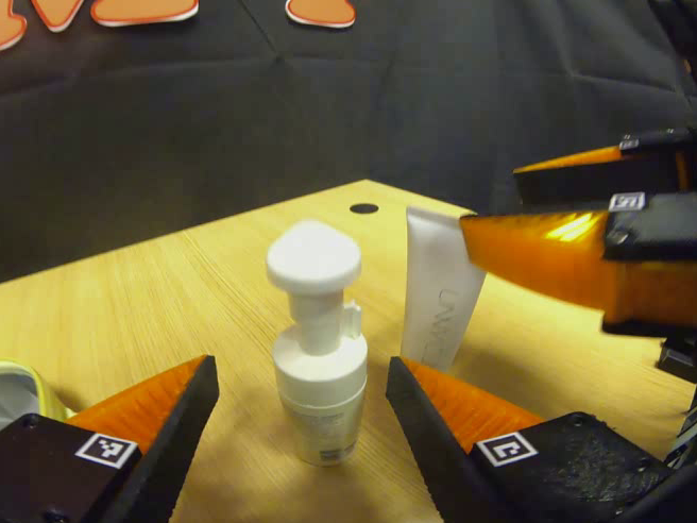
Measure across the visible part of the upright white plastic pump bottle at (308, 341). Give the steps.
Physical size ~ 4.1 cm
Edges: (274, 344), (365, 338)
Size in the image = sqrt((365 - 274)**2 + (344 - 338)**2) = 91 px
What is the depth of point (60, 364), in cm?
26.9
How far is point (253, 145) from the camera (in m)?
0.60
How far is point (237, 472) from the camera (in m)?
0.18
